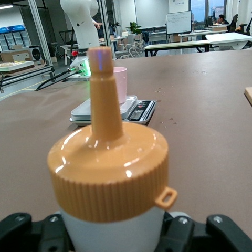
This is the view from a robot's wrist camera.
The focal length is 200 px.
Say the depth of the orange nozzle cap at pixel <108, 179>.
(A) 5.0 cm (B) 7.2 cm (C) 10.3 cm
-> B
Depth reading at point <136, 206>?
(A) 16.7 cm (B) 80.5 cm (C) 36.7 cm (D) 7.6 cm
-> D
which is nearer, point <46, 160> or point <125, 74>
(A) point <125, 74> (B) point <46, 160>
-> B
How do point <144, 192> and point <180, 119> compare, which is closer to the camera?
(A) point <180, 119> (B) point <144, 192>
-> B
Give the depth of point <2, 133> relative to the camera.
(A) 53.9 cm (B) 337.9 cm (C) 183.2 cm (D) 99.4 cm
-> A
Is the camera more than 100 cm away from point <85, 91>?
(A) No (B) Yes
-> A
